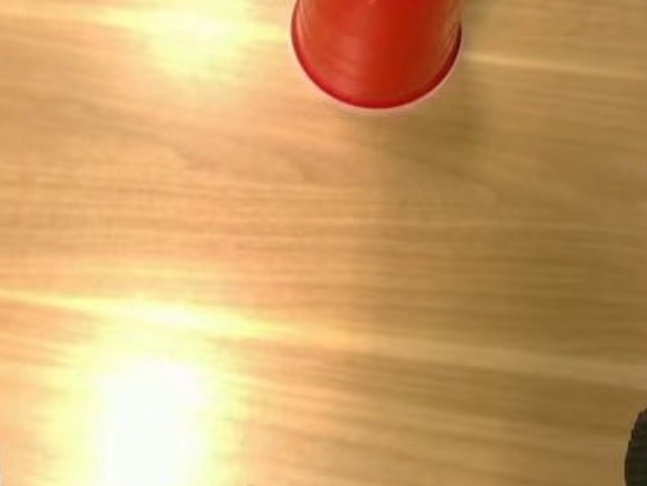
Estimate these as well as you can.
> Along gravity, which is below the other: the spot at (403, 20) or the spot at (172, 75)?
spot at (172, 75)
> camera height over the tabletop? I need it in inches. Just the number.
14.2
